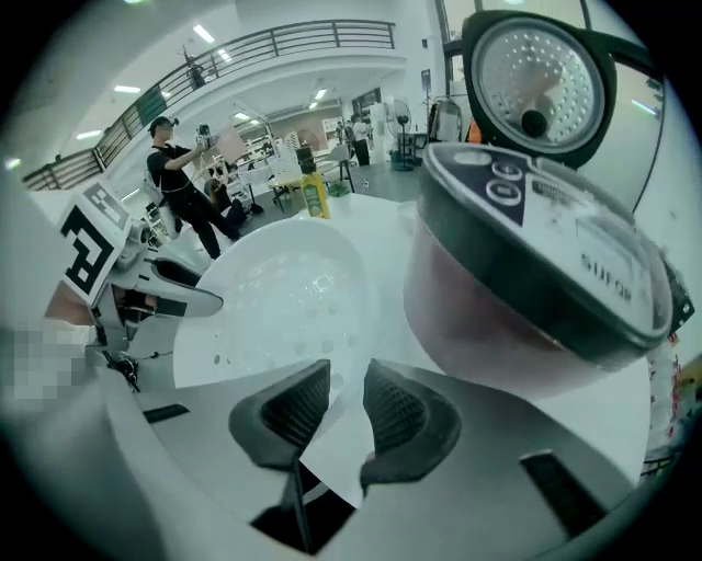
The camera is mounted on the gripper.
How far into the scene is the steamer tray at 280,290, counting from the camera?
178 millimetres

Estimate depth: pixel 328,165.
1030 millimetres

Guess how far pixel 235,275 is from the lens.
179 millimetres

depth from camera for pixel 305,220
162 millimetres

